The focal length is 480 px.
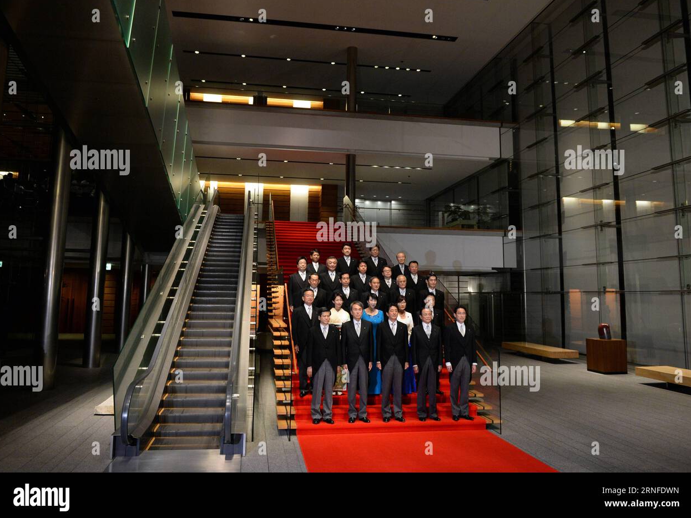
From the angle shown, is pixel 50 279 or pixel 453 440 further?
pixel 50 279

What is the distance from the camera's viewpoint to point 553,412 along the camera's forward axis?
7404mm

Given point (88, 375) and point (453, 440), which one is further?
point (88, 375)

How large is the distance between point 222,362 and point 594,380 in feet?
25.9

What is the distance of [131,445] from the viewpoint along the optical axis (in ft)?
16.9

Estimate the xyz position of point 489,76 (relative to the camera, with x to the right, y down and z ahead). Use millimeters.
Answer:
(5783, -7329, 19106)

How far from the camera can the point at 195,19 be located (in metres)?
15.8

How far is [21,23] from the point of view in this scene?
514 cm

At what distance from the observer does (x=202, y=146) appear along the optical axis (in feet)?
55.2

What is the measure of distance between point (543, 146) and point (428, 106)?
498 centimetres

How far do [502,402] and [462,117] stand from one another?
1286 cm

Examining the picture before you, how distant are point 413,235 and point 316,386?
11.1m

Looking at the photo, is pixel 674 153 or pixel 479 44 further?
pixel 479 44

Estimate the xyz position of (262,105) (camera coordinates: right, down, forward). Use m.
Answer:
(-2.99, -5.55, 17.26)

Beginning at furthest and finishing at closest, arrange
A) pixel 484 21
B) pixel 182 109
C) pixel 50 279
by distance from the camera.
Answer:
pixel 484 21 > pixel 182 109 > pixel 50 279

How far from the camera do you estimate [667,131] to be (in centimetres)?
1091

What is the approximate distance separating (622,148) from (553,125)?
130 inches

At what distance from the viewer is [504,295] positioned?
17273mm

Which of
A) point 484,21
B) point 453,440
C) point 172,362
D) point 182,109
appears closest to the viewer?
point 453,440

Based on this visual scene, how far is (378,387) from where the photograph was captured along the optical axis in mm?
7115

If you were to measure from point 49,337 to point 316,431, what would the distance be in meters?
5.91

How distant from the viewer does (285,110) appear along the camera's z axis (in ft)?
56.4

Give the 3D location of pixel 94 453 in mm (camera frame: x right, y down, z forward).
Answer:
(-2778, 2149, 5281)
